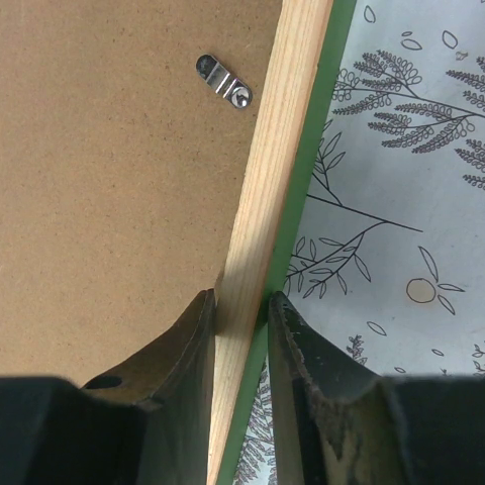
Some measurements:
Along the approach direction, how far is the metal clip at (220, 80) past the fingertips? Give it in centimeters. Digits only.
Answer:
5.2
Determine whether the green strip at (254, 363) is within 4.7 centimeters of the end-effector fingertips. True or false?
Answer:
True.
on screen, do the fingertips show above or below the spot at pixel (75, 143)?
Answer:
Below.
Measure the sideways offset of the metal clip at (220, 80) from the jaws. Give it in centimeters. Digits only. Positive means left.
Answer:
+0.7
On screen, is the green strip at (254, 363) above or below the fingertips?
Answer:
Below.
